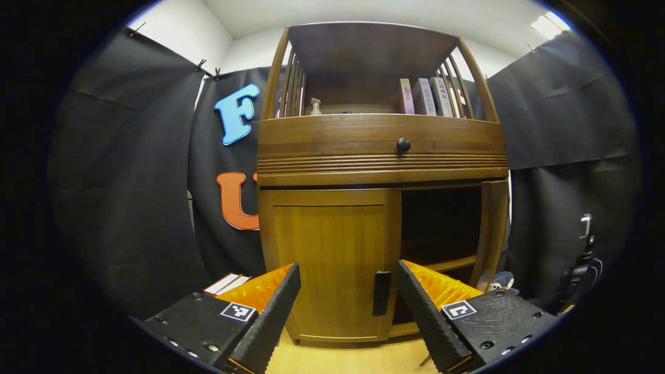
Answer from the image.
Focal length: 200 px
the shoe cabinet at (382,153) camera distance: 33.4cm.
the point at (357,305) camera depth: 35.8cm.
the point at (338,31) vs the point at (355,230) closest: The point at (355,230).
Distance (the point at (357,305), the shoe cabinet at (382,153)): 37.5cm.
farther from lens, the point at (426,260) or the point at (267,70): The point at (267,70).
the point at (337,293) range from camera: 35.7cm.
